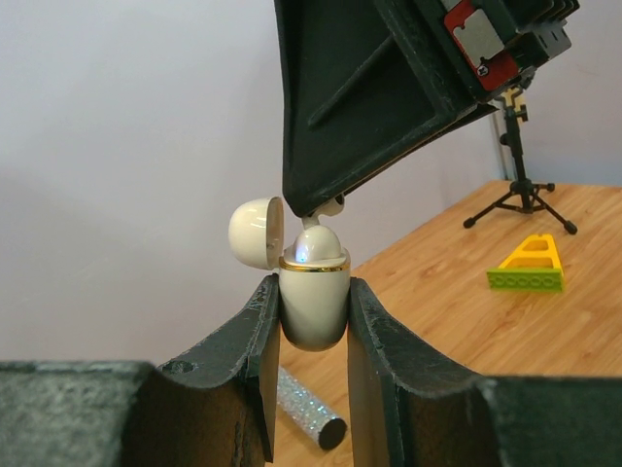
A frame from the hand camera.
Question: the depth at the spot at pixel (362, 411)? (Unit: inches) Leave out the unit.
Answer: 3.7

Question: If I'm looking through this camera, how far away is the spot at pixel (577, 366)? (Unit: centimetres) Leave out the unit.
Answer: 43.6

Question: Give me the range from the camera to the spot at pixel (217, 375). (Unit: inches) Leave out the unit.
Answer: 2.7

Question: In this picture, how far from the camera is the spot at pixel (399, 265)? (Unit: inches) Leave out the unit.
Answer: 30.4

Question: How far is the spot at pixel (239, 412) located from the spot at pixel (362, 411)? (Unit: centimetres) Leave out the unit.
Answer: 4.3

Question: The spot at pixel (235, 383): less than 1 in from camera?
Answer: no

